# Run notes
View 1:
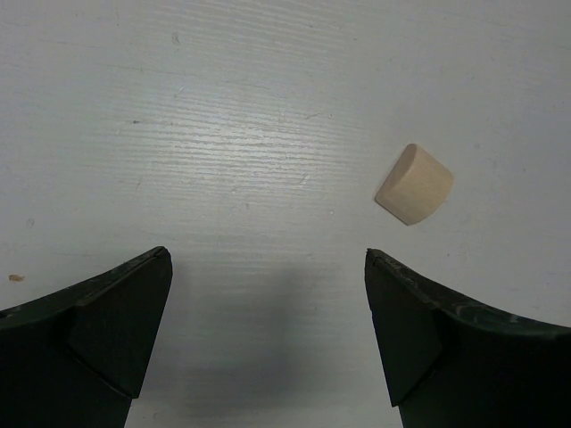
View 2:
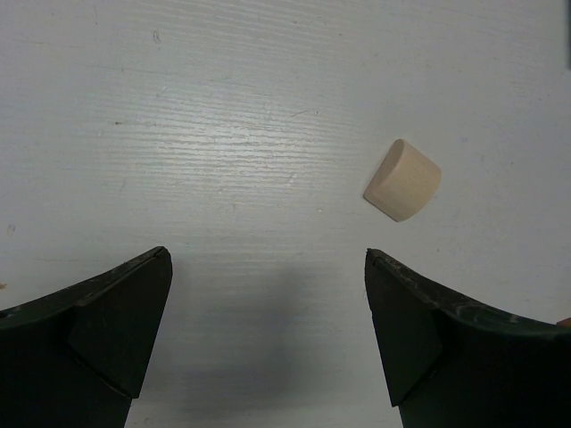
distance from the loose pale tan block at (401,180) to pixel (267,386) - 142 millimetres
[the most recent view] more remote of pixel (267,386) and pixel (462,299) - Pixel (267,386)
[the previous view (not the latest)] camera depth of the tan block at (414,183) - 200 millimetres
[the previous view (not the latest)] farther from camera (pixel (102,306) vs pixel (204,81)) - Pixel (204,81)
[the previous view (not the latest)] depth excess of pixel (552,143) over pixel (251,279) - 42 millimetres
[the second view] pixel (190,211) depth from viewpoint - 192 millimetres
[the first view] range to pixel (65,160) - 181 millimetres
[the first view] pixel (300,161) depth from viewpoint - 206 millimetres
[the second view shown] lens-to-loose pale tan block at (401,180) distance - 199 millimetres
